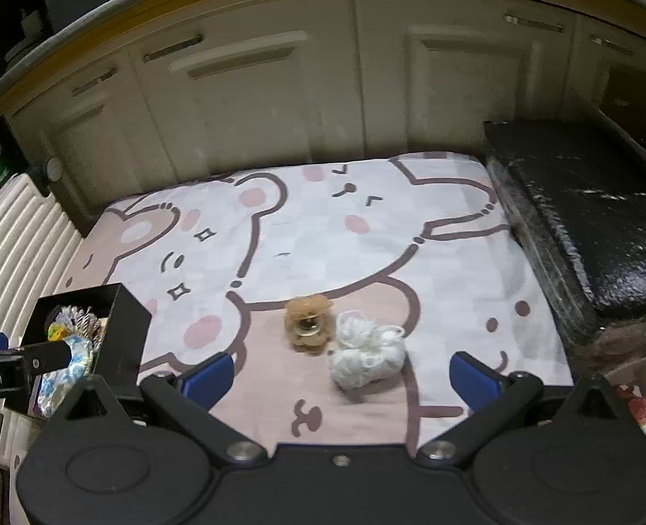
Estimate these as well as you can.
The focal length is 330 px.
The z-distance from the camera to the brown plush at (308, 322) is 0.331m.
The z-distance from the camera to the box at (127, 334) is 0.330m.
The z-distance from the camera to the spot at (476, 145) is 0.500m.
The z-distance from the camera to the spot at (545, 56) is 0.359m.
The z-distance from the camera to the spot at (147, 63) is 0.404m.
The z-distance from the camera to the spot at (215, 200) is 0.514m.
